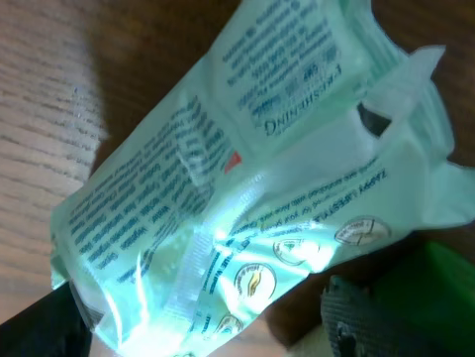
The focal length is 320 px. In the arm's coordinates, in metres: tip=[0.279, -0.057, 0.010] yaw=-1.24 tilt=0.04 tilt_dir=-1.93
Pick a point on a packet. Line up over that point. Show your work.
Packet: at (280, 170)
Spot straight below the gripper: (207, 292)
Gap right in the picture ≈ 0.014 m
Gap up in the picture ≈ 0.045 m
Picture right, in the arm's axes = (cos(yaw), sin(yaw)) = (cos(-1.24), sin(-1.24)) = (0.325, -0.946)
Picture up, in the arm's axes = (-sin(yaw), cos(yaw)) = (0.946, 0.325)
Move = gap right × picture right + gap up × picture up = 0.014 × (0.325, -0.946) + 0.045 × (0.946, 0.325) = (0.047, 0.001) m
Goal = tip + move = (0.279, -0.057) + (0.047, 0.001) = (0.326, -0.056) m
Length of the move = √(0.047² + 0.001²) = 0.047 m
Lined up to begin with (within 0.02 m)? 0.047 ≥ 0.02, so no
